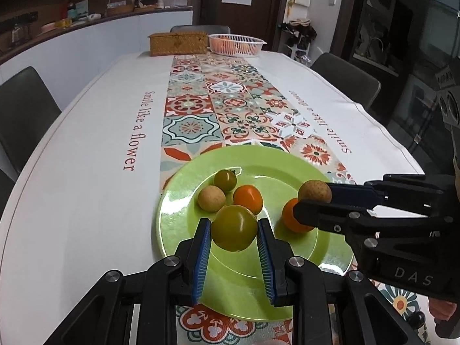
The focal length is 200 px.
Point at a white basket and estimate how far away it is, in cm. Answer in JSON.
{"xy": [228, 45], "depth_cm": 70.2}
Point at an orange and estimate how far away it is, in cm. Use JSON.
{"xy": [248, 196], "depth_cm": 20.0}
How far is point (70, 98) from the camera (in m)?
0.905
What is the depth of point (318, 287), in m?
0.059
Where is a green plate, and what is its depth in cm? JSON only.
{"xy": [233, 287], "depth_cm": 15.0}
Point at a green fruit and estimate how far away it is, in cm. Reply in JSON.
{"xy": [235, 225], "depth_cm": 10.6}
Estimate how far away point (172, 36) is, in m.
0.662
